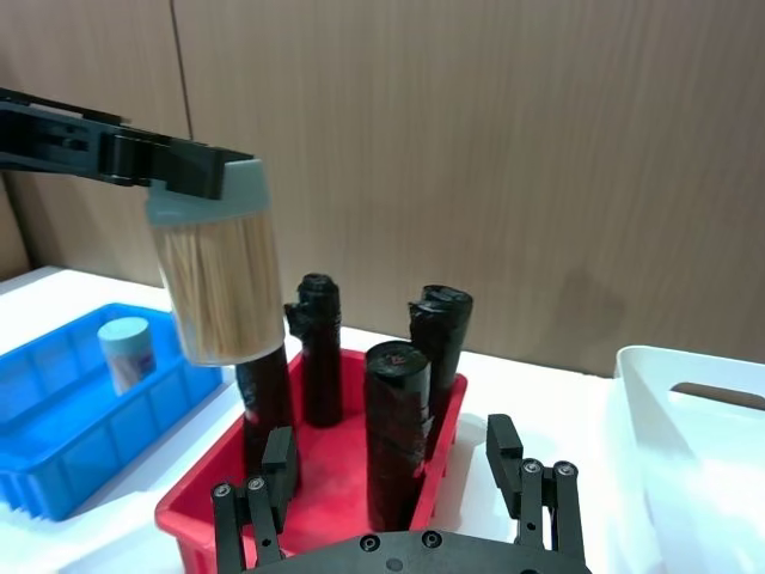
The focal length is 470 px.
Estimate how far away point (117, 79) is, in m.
0.666
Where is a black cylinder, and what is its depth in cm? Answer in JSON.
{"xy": [314, 316], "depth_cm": 43.8}
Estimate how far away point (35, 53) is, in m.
0.697
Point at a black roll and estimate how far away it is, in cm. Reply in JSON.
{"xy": [439, 316], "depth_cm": 40.5}
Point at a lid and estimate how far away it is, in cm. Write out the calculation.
Pixel: (245, 196)
Edges: (146, 210), (265, 182)
Size in the image = √((265 − 146)² + (210 − 182)²) = 122 px
Actual size ≈ 4.6 cm
Depth = focal length × actual size / size in the image = 470 × 4.6 / 122 = 17.7 cm
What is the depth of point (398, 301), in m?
0.651
